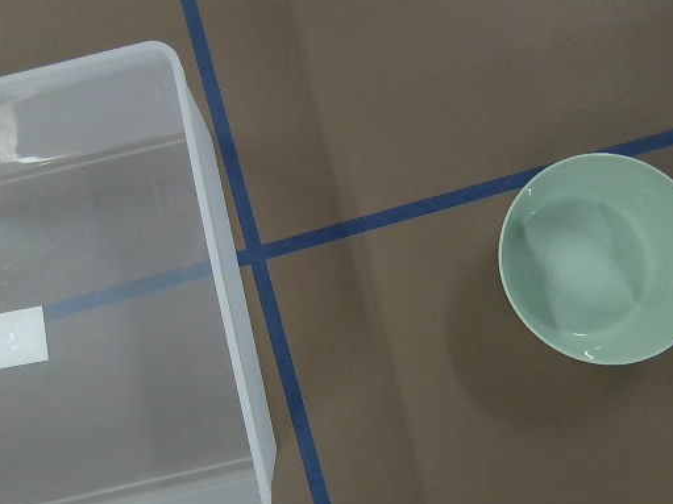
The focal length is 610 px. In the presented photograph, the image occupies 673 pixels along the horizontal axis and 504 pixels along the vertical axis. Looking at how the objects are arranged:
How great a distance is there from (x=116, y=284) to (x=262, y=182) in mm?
114

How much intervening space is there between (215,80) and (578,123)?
0.237m

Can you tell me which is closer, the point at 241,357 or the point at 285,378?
the point at 241,357

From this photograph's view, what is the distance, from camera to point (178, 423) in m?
0.377

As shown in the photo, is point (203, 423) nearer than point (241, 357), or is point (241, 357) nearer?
point (241, 357)

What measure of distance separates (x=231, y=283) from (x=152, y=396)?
0.110 meters

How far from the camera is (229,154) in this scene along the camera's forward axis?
0.398m

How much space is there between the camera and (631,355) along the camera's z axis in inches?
13.28

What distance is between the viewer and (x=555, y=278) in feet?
1.250

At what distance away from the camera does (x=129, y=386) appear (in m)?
0.381

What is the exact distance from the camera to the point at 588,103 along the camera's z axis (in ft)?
1.299

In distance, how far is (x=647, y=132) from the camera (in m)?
0.393

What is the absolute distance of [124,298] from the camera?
15.27 inches

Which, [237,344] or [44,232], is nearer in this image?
[237,344]

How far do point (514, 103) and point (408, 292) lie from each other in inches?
5.53

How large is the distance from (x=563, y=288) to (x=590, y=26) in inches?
6.81

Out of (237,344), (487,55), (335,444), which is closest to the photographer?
(237,344)

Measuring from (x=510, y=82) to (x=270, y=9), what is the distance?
16.4 cm

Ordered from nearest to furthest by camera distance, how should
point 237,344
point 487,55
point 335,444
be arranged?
point 237,344
point 335,444
point 487,55

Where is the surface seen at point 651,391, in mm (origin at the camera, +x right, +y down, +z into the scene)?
(193, 86, 374)

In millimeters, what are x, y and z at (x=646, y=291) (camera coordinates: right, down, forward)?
(190, 24, 377)

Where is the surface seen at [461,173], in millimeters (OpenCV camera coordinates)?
(80, -50, 393)

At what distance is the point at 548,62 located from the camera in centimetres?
40.0
